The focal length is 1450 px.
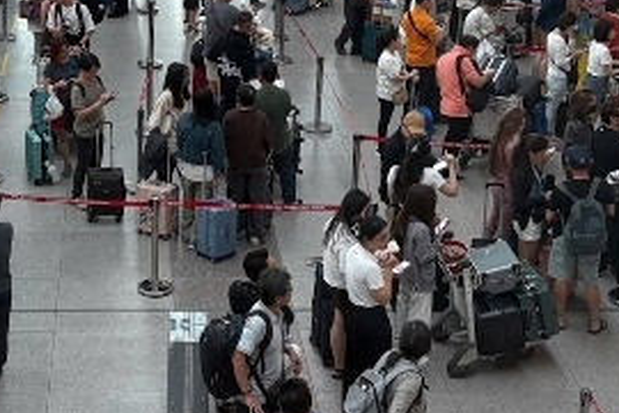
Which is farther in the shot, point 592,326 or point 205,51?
point 205,51

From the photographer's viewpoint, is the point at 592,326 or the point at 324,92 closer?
the point at 592,326

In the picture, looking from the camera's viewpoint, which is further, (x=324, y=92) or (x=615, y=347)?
(x=324, y=92)

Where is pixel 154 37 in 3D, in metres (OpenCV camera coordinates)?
(-1.75, -1.91, 16.40)

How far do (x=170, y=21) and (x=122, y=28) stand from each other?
2.15ft

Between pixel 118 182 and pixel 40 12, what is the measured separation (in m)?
3.08

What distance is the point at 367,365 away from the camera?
874 centimetres

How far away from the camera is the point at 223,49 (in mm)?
12588

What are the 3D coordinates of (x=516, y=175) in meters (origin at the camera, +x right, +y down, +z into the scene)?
(1.47, -0.22, 10.25)

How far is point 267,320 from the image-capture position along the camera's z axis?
746 cm

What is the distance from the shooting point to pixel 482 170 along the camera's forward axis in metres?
13.0

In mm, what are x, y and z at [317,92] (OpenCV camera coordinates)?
(76, -1070, 13628)

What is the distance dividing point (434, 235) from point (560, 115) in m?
4.07

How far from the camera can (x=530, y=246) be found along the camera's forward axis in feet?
34.5

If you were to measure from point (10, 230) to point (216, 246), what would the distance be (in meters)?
2.53

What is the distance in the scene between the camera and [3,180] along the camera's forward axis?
12.4 metres

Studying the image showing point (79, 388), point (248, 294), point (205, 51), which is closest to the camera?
point (248, 294)

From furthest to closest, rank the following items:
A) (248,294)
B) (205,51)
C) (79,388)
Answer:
(205,51), (79,388), (248,294)

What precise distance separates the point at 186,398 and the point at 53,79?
4519 mm

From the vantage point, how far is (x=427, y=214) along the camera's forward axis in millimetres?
8968

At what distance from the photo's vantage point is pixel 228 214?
11.0 meters

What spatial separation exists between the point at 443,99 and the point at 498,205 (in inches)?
69.0

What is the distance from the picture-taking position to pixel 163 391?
921 centimetres
